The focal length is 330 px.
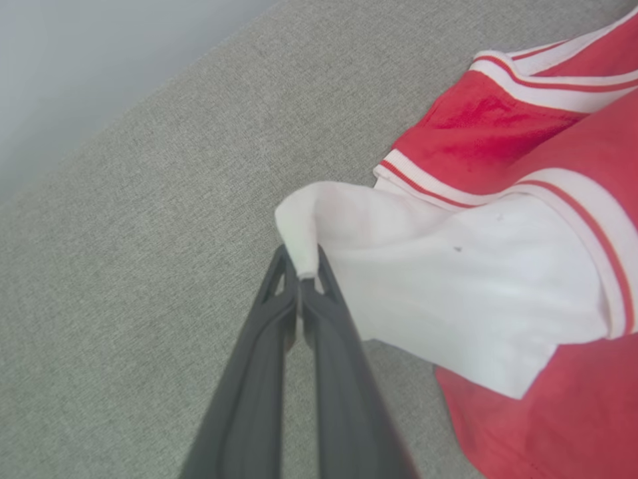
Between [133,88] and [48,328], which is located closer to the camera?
[48,328]

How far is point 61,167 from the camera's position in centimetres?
21.5

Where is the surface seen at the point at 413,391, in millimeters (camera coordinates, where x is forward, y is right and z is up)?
(160, 46, -74)

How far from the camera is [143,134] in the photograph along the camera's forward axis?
21.1cm

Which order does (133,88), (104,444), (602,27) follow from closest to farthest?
(104,444) → (602,27) → (133,88)

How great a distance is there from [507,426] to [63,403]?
228 mm

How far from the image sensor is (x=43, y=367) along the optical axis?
0.180 metres

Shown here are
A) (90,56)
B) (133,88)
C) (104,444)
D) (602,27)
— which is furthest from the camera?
(133,88)

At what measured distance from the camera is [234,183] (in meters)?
0.192

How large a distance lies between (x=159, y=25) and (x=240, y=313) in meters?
0.298

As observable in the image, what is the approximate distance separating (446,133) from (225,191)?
0.428ft

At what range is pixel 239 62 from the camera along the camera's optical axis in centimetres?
21.6

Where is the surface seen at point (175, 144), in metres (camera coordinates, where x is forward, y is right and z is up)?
(0.206, -0.092, 0.062)

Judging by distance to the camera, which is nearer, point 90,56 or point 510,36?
point 510,36

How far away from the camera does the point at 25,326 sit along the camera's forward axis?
7.36 inches

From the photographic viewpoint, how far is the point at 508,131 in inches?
6.95

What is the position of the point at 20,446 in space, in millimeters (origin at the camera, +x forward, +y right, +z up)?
(172, -167, -116)

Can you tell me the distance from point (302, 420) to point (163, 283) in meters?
0.105

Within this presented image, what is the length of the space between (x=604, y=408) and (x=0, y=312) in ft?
1.111

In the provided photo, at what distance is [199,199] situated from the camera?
0.631ft

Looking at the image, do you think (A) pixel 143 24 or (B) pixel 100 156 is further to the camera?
(A) pixel 143 24

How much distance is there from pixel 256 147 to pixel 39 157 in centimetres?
31.0

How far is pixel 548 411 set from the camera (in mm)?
153
